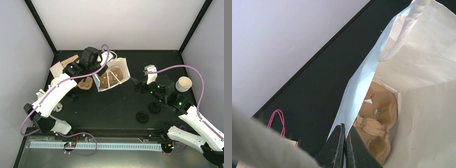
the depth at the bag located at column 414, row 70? About 208 mm
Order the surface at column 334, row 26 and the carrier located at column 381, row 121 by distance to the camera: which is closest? The carrier located at column 381, row 121
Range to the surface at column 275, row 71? About 530 mm
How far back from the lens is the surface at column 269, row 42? About 451 mm
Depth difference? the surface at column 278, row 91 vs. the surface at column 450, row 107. About 397 mm
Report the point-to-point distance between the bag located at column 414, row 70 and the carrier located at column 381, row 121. About 140 mm
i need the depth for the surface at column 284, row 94 About 555 mm
